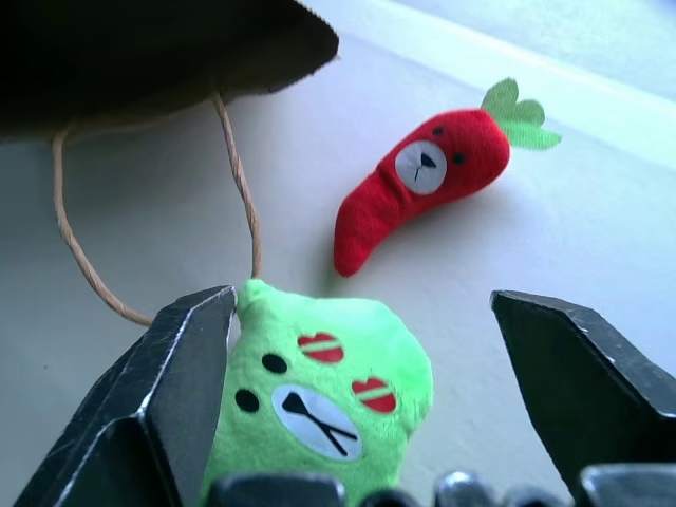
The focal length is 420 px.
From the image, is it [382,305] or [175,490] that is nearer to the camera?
[175,490]

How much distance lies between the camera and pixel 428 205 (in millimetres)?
178

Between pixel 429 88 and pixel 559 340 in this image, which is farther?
pixel 429 88

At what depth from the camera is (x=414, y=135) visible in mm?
181

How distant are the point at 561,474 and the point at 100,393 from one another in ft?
0.26

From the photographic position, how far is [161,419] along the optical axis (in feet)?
0.20

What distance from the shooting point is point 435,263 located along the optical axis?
0.18 m

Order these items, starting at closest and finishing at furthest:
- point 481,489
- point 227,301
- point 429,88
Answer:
point 481,489
point 227,301
point 429,88

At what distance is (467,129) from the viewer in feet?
0.57

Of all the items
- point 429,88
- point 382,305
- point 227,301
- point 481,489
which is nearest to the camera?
point 481,489

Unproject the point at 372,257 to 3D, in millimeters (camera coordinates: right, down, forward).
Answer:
(17, 2, 180)

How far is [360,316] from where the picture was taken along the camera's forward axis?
0.14 metres

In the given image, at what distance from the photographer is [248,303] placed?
0.413 feet

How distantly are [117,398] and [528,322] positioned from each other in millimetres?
79

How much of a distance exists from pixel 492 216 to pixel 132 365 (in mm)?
160

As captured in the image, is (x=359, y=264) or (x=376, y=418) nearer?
(x=376, y=418)

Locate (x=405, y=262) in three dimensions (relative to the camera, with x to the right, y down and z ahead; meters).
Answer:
(0.031, 0.004, 0.178)

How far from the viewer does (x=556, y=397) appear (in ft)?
0.26

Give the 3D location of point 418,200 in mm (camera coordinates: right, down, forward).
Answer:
(36, -23, 176)

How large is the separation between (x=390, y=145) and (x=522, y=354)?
0.426 ft

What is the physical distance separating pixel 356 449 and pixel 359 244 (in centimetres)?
7.8

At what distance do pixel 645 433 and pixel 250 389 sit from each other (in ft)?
0.29

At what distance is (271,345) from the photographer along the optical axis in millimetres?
125
